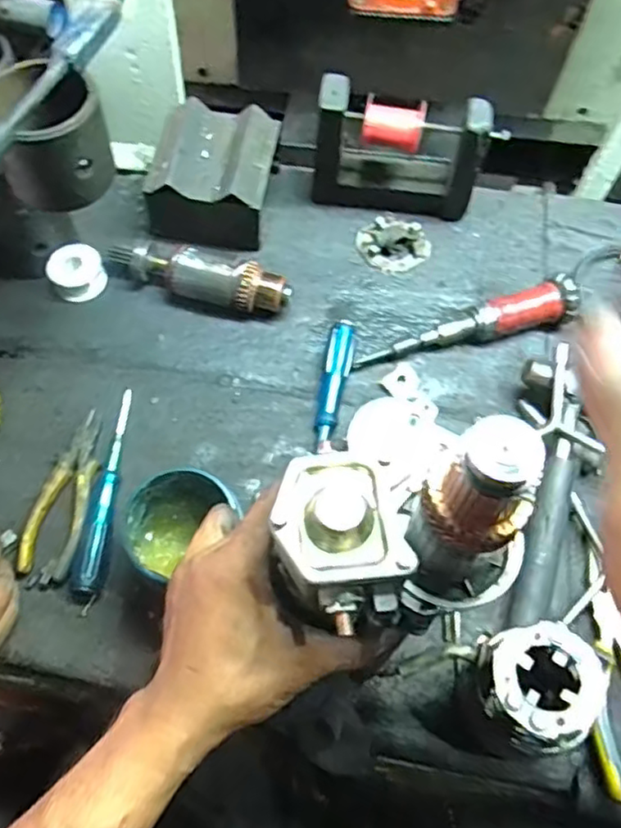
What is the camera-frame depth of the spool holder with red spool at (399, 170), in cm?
65.9
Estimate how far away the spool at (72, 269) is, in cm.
67.6
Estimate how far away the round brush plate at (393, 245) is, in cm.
69.2
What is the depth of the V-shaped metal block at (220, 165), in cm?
68.5
